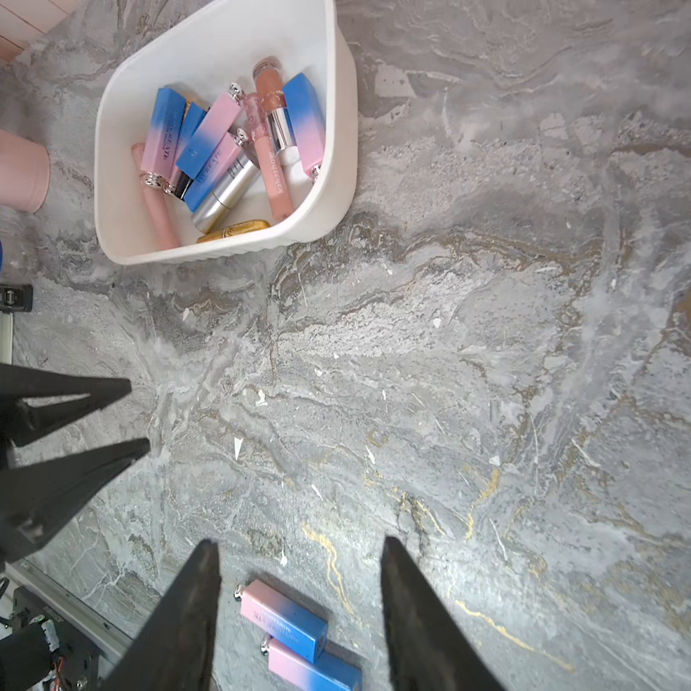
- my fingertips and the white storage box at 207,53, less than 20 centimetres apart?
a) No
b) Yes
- a
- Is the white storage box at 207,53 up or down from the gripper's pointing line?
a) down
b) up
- b
